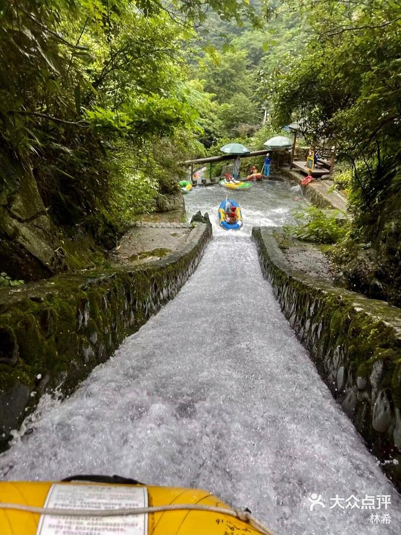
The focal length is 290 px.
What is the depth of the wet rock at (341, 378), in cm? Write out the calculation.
Opposite edges: (340, 366), (340, 389)
Physical span ≈ 21.0 cm
Apparent span = 389 − 366 = 23 px
Distance = focal length × physical span ÷ apparent span = 290 × 21.0 ÷ 23 = 264.8 cm
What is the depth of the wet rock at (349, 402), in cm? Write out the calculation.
Opposite edges: (354, 392), (345, 413)
Physical span ≈ 18.8 cm
Apparent span = √((354 − 345)² + (413 − 392)²) = 23 px
Distance = focal length × physical span ÷ apparent span = 290 × 18.8 ÷ 23 = 237.0 cm
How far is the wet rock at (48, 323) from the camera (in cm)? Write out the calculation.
Opposite edges: (45, 308), (50, 336)
Physical span ≈ 22.5 cm
Apparent span = √((50 − 45)² + (336 − 308)²) = 28 px
Distance = focal length × physical span ÷ apparent span = 290 × 22.5 ÷ 28 = 233.0 cm
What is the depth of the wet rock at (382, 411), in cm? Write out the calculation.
Opposite edges: (382, 391), (380, 432)
Physical span ≈ 28.3 cm
Apparent span = √((382 − 380)² + (432 − 391)²) = 41 px
Distance = focal length × physical span ÷ apparent span = 290 × 28.3 ÷ 41 = 200.2 cm
